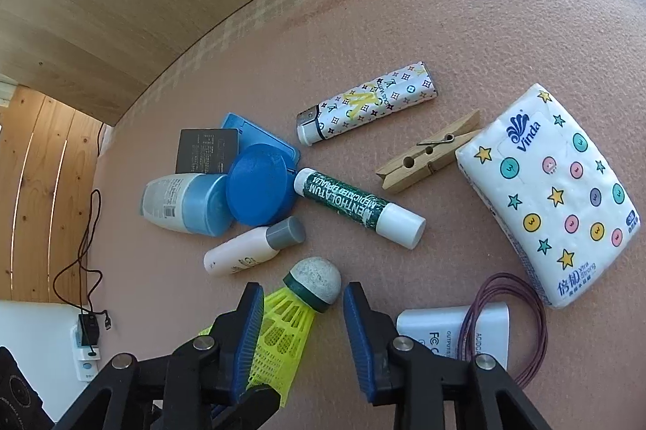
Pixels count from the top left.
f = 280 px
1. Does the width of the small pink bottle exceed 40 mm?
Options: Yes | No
No
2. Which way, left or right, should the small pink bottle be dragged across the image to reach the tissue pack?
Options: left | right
right
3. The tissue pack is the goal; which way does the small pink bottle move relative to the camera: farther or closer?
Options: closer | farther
closer
